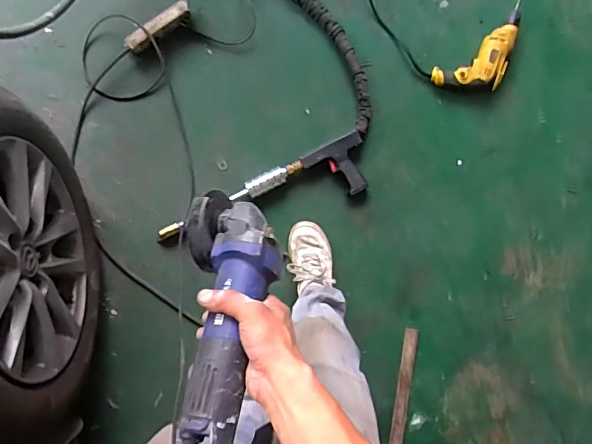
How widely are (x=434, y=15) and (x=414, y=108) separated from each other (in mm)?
271

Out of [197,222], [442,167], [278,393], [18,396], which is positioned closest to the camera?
[278,393]

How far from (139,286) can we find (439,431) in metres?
0.879

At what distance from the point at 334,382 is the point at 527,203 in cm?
100.9

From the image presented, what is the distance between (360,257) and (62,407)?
76.2cm

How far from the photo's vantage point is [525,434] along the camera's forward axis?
4.153 ft

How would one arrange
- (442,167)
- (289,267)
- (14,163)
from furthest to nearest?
(442,167) → (289,267) → (14,163)

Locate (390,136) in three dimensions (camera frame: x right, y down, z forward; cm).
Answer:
(26.8, -24.1, 131.0)

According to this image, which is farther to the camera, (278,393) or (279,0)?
(279,0)

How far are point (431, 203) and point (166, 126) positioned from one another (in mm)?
750

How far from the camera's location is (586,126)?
53.43 inches

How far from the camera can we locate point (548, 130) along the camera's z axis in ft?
4.489

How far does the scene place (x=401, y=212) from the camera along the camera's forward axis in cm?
127.2

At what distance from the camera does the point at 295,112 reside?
121.8 cm

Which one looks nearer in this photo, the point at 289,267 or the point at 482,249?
the point at 289,267

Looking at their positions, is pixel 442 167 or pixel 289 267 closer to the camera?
pixel 289 267

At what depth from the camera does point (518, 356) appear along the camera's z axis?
50.77 inches

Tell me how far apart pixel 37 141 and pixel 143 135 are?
0.305m

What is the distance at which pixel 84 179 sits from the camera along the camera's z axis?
1177 mm

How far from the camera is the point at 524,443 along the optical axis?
1.260 metres

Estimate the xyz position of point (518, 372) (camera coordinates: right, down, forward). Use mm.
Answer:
(617, 418, 1279)

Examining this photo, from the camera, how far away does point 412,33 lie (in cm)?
131.4

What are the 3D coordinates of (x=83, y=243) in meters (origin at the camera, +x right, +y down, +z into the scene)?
(-0.494, 0.050, 1.079)
